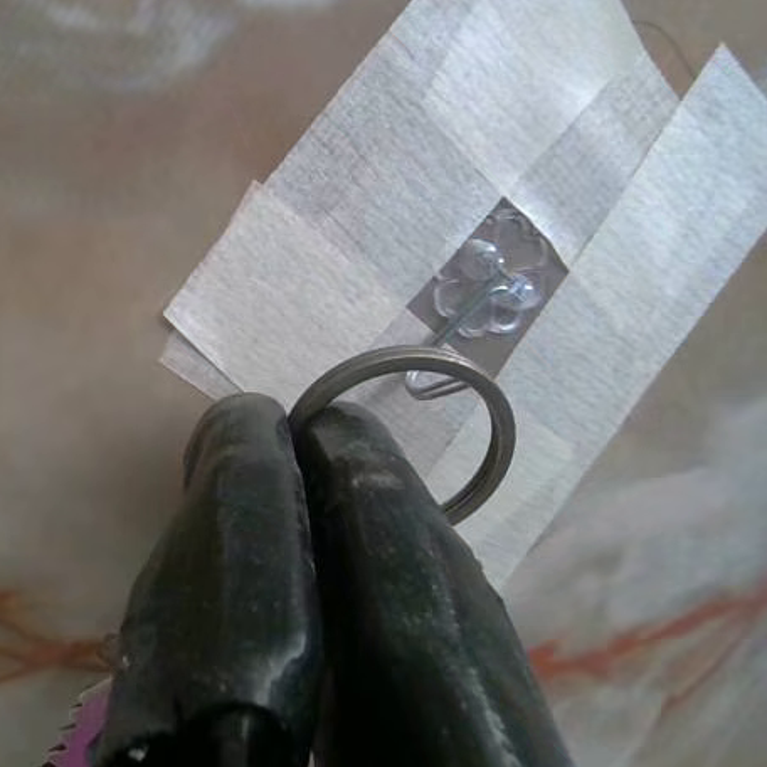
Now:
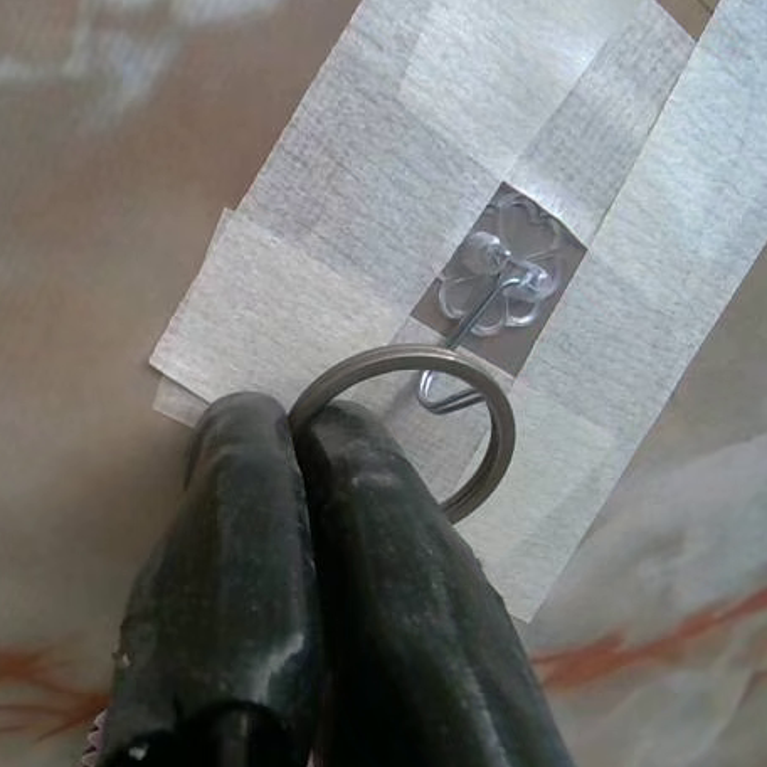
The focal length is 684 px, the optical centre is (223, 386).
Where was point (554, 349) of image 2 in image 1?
[529, 359]
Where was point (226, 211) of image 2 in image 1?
[254, 183]
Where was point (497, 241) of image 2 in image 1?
[492, 249]
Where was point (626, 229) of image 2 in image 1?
[604, 258]
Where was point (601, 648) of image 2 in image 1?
[536, 655]
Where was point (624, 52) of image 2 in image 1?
[620, 99]
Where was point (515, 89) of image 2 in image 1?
[524, 115]
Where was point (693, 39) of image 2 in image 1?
[678, 98]
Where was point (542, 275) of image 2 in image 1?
[528, 286]
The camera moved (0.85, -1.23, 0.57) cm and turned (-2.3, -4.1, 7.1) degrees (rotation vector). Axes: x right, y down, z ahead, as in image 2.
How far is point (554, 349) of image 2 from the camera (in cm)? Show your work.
In image 1: (529, 359)
Lens distortion: small
Corrected for the turn = (529, 359) rotated by (2.3, 4.1, -7.1) degrees = (583, 288)
Disparity in y = 288 - 349 = -61 px
Pixels from centre = 288 - 386 = -98 px
Depth = (focal length · move down - pixels from centre · move ahead) / disparity = (684 · (-1.23) - (-98) · 0.57) / (-61) = (-841.32 - (-55.86)) / (-61) = -785.46 / (-61) = 12.9 cm
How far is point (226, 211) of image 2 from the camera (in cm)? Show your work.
In image 1: (254, 183)
Lens distortion: small
Corrected for the turn = (254, 183) rotated by (2.3, 4.1, -7.1) degrees = (276, 146)
Disparity in y = 146 - 211 = -65 px
Pixels from centre = 146 - 386 = -240 px
Depth = (focal length · move down - pixels from centre · move ahead) / disparity = (684 · (-1.23) - (-240) · 0.57) / (-65) = (-841.32 - (-136.8)) / (-65) = -704.52 / (-65) = 10.8 cm
